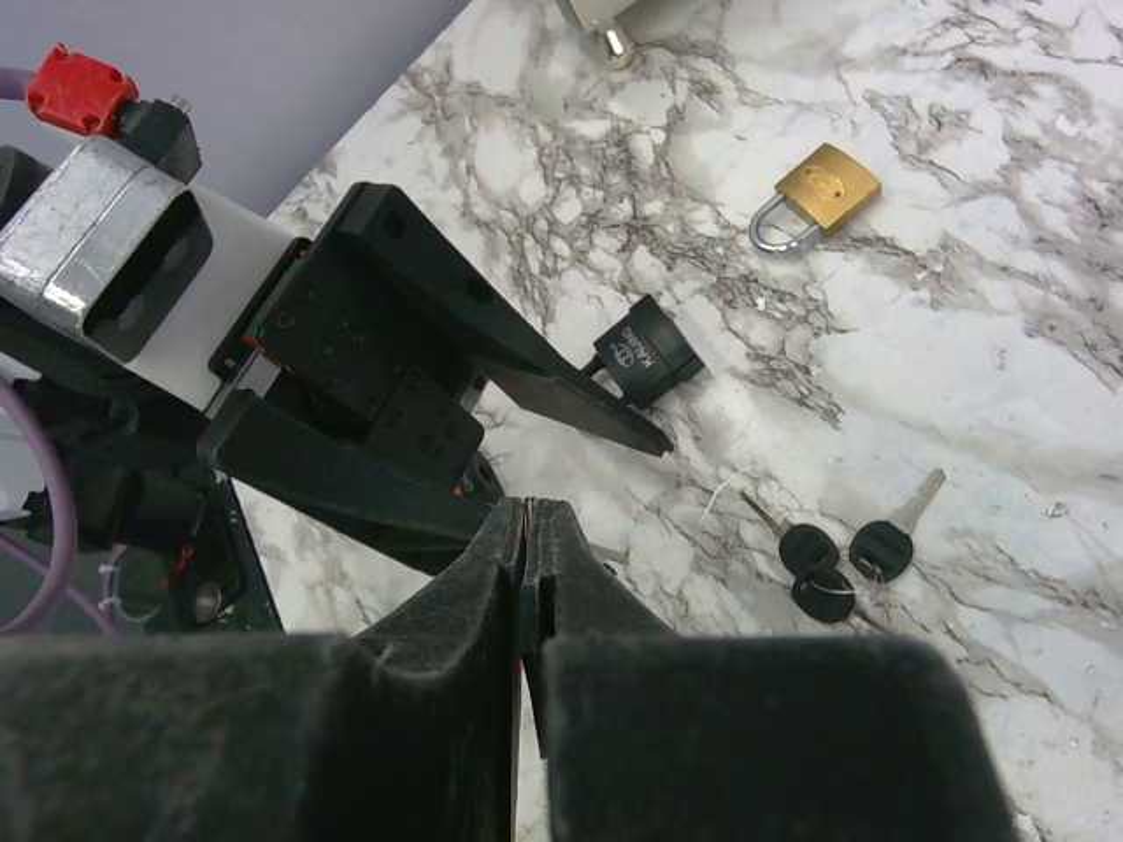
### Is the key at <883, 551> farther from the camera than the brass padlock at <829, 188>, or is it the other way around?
brass padlock

